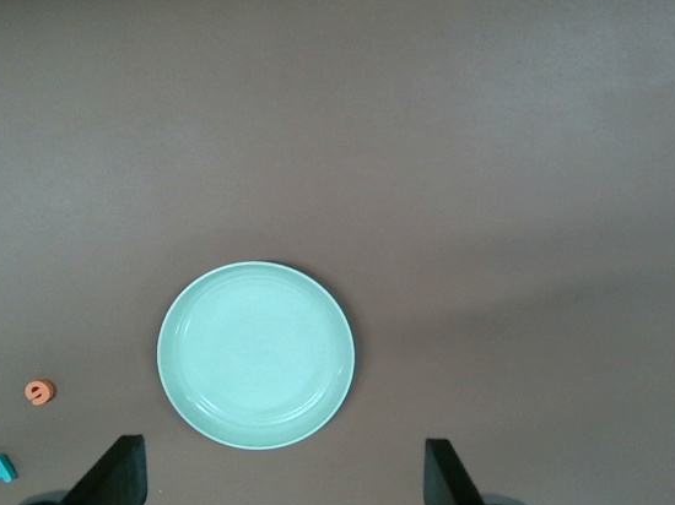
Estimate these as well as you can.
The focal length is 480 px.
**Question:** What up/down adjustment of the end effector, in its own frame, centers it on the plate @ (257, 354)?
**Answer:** It's 6.0 centimetres down in the gripper's frame.

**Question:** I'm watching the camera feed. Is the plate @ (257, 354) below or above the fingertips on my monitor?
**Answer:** The plate @ (257, 354) appears above the fingertips in the image.

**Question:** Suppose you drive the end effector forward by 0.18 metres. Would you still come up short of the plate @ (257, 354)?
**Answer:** Yes

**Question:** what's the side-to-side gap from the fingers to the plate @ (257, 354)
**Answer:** Something like 5.3 centimetres to the left.

